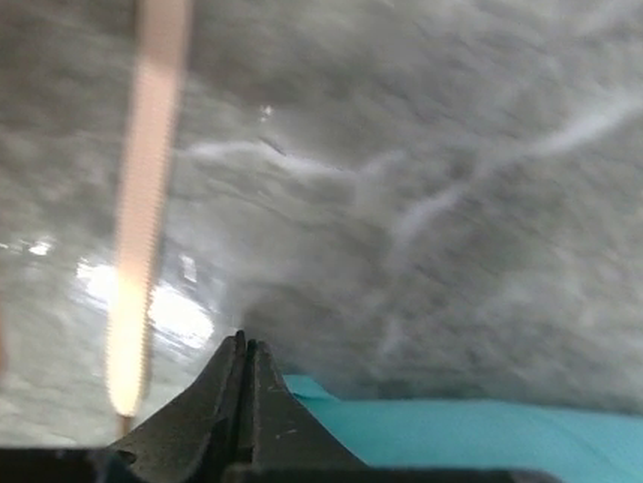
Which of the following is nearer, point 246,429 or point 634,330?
point 246,429

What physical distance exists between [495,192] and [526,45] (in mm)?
33

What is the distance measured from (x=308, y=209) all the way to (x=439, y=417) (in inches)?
2.54

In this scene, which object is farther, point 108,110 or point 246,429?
point 108,110

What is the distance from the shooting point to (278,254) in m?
0.15

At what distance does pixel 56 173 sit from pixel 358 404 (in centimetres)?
9.8

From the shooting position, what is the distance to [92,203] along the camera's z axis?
5.68 inches

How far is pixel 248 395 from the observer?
0.338 feet

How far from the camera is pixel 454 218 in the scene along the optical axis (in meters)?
0.15

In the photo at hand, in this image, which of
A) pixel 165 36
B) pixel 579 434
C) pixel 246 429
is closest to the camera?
pixel 246 429

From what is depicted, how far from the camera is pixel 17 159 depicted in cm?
14.2

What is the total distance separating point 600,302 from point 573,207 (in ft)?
0.08

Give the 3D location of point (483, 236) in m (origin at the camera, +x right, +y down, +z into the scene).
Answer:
(0.039, -0.001, 0.147)

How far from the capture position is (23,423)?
15.8 cm

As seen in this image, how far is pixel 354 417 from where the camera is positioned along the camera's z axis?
15.4cm

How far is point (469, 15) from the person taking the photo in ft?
0.45

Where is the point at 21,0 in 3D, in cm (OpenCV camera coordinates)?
(-7.0, -5.6, 13.4)

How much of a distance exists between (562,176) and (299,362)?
7.9 centimetres

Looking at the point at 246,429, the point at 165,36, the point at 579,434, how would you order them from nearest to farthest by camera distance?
1. the point at 246,429
2. the point at 165,36
3. the point at 579,434

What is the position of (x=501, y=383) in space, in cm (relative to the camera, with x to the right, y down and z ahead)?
(4.7, 3.7, 15.5)

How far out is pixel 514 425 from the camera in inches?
6.12

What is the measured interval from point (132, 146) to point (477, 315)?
0.313ft

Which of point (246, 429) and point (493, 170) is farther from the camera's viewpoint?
point (493, 170)
